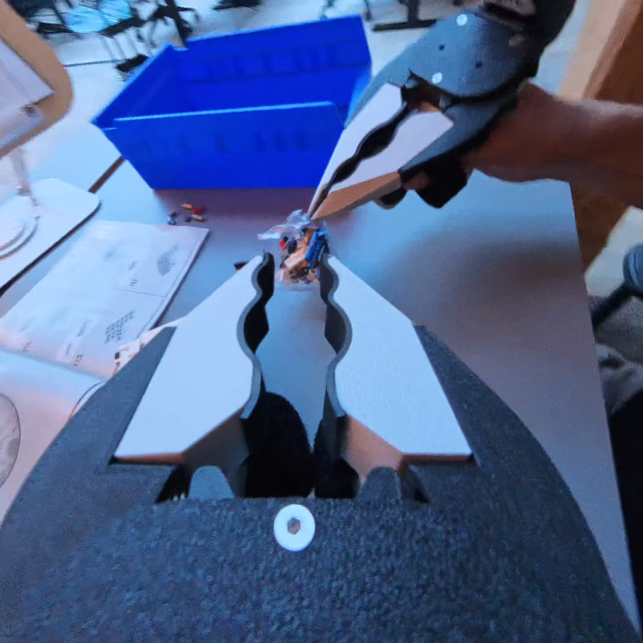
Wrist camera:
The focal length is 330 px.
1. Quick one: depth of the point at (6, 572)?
Looks like 4.8 cm.
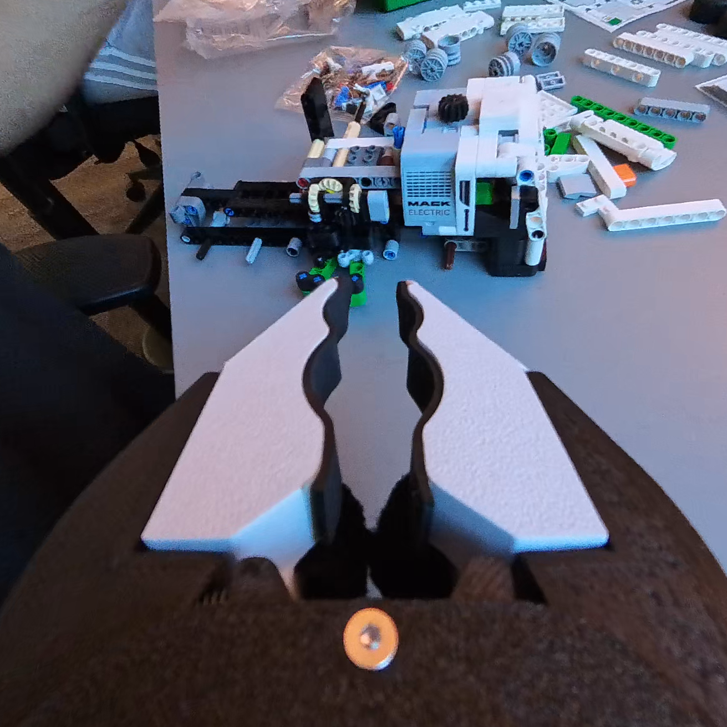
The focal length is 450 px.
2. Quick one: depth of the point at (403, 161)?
Looks like 18.4 cm.
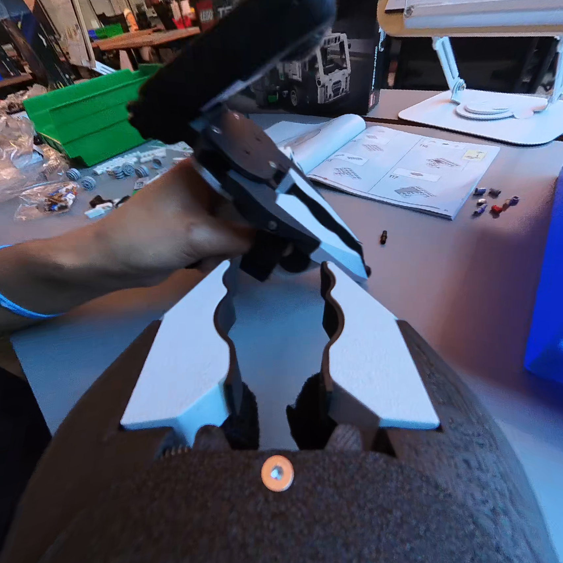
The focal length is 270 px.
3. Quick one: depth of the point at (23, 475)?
Looks like 18.9 cm.
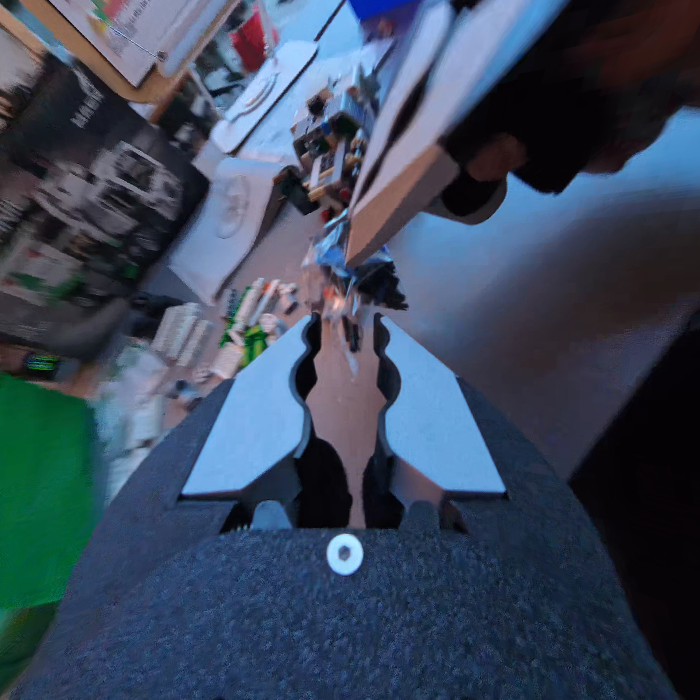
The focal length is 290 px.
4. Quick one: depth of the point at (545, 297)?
Looks like 16.5 cm.
